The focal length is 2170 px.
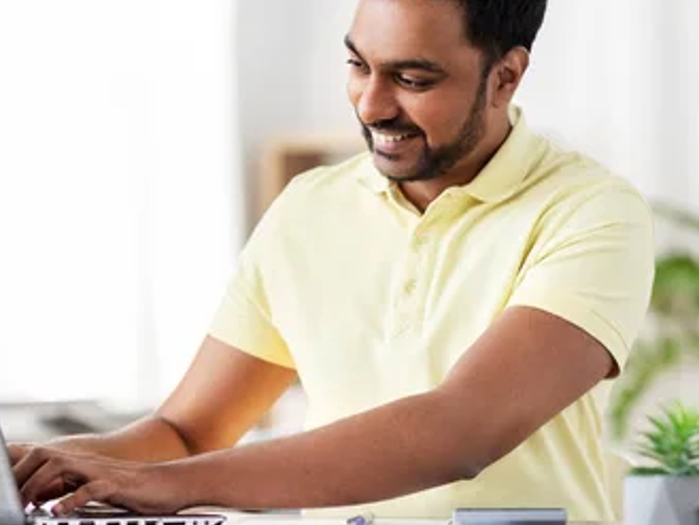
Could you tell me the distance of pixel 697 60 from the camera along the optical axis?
6.57 meters

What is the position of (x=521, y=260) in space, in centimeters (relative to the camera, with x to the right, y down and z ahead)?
(19, 0, 243)

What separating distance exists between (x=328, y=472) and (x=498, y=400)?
193mm

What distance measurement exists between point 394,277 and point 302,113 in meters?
4.36

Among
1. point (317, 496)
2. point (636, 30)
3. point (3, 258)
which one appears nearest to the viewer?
point (317, 496)

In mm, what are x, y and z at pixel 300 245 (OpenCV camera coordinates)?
(-59, -20, 2608)

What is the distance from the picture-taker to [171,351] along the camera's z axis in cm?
583

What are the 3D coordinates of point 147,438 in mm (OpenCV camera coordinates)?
(-238, 208, 2565)

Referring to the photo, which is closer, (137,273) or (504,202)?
(504,202)

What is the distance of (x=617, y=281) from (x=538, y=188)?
205 millimetres

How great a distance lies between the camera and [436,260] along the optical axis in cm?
250

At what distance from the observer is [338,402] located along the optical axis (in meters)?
2.52

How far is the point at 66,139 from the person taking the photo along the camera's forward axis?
5580 mm

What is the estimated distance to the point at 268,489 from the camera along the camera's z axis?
211 centimetres

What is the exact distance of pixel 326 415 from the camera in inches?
99.7

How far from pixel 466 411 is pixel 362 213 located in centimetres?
47

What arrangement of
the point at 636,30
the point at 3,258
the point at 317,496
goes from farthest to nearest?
the point at 636,30 > the point at 3,258 > the point at 317,496

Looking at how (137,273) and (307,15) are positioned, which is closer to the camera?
(137,273)

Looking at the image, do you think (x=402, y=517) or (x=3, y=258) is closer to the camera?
(x=402, y=517)

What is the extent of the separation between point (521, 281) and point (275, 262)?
36cm

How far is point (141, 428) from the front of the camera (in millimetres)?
2582

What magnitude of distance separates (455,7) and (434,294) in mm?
327

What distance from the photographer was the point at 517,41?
2.51m
